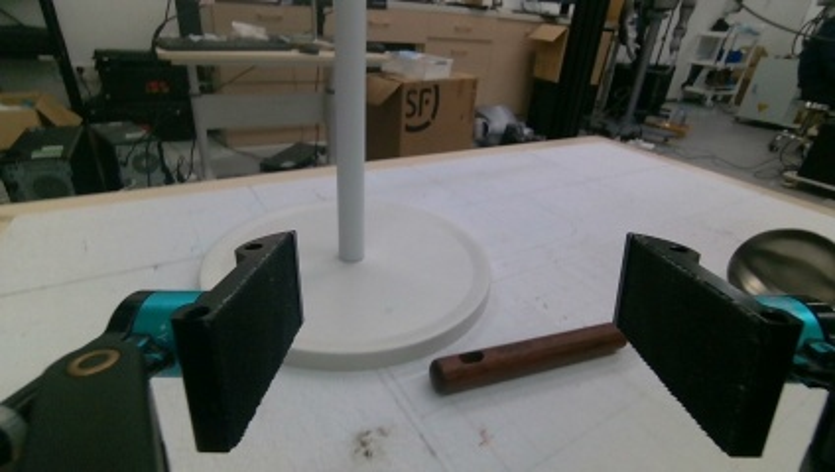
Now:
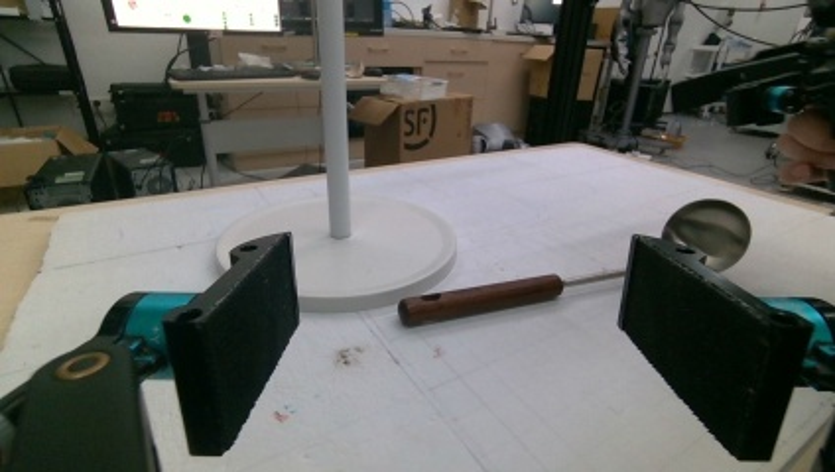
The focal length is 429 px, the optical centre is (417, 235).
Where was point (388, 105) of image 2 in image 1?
[390, 84]
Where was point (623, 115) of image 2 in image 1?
[628, 101]
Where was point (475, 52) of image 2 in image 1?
[479, 29]
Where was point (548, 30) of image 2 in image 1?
[555, 9]
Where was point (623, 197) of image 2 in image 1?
[664, 209]
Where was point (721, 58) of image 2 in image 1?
[728, 44]
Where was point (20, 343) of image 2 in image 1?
out of view
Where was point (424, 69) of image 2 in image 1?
[426, 46]
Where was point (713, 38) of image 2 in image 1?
[721, 24]
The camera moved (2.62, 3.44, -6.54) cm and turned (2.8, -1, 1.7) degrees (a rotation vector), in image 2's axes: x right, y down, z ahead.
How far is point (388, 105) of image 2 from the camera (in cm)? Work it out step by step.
Match in image 1: (390, 84)
Lens distortion: small
Corrected for the turn = (390, 84) rotated by (-2.8, 1, -1.7) degrees = (394, 108)
Shift in x = 394 − 388 = 6 px, too small to triangulate
Estimated depth ≈ 193.6 cm
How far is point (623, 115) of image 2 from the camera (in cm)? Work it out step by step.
Match in image 1: (628, 101)
Lens distortion: small
Corrected for the turn = (628, 101) rotated by (-2.8, 1, -1.7) degrees = (631, 116)
Shift in x = 631 − 623 = 8 px, too small to triangulate
Estimated depth ≈ 355.8 cm
